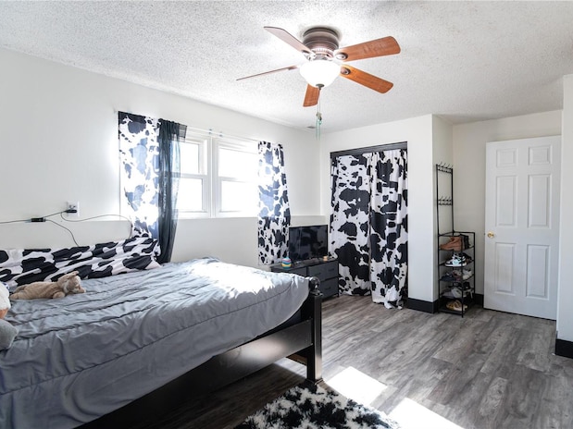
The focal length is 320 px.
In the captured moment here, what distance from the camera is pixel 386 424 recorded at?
185cm

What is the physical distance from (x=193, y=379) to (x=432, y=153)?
3.57 meters

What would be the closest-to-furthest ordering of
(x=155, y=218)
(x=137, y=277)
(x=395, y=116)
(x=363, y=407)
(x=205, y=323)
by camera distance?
(x=205, y=323) < (x=363, y=407) < (x=137, y=277) < (x=155, y=218) < (x=395, y=116)

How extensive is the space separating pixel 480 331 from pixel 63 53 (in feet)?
14.7

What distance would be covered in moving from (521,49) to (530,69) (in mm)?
475

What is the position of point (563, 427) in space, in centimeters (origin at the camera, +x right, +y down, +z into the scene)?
(161, 124, 182)

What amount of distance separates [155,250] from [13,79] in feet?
5.38

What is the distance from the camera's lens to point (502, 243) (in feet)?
12.9

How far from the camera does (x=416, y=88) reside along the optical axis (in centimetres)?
301

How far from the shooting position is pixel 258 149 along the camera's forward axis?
405 centimetres

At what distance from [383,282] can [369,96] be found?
7.91ft

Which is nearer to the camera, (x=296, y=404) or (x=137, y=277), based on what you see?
(x=296, y=404)

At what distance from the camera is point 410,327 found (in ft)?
11.1

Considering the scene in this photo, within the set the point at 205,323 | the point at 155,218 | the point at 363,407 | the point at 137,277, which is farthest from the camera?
the point at 155,218

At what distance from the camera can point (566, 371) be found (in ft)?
7.99

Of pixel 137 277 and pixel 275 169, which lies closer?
pixel 137 277

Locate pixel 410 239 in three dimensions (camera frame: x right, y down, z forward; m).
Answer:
(1.60, 0.33, 4.07)

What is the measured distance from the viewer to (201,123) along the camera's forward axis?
346 centimetres

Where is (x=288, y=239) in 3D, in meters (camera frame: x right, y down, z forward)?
(0.03, 0.34, 4.18)

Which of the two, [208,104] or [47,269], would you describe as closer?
[47,269]

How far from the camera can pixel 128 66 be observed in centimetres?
256

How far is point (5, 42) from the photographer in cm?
223

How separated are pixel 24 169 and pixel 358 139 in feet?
12.5
